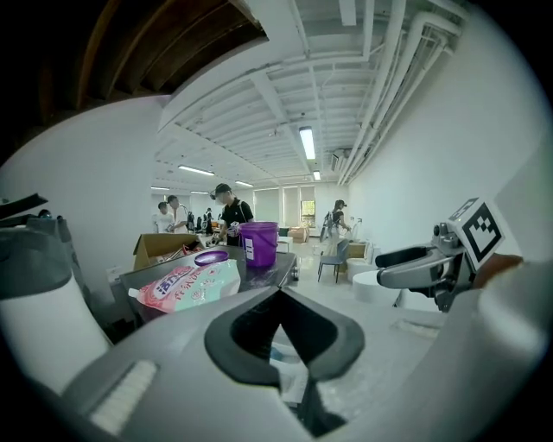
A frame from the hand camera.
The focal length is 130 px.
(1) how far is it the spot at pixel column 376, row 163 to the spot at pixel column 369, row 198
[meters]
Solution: Best guess: 0.85 m.
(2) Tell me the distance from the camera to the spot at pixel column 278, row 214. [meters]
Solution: Looks like 4.64 m.
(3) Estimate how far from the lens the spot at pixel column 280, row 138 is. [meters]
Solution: Looks like 2.41 m.
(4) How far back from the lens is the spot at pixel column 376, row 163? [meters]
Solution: Maybe 2.11 m.
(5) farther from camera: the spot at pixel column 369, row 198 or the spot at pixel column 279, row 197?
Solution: My answer is the spot at pixel column 279, row 197.
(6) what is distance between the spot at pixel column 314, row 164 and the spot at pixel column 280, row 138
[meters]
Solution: Roughly 1.68 m in a straight line.
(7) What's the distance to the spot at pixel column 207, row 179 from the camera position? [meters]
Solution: About 4.07 m from the camera.
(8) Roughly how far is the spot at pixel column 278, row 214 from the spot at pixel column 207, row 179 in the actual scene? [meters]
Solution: Best guess: 2.77 m.
